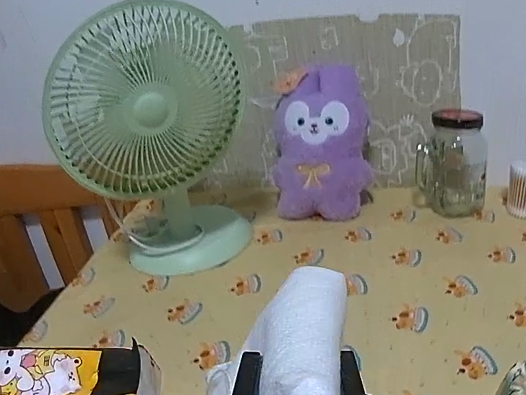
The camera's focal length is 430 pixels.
Depth comparison of the white towel at (297, 335) and the purple plush bunny: the farther is the purple plush bunny.
Edge to edge, the purple plush bunny spans 120 millimetres.
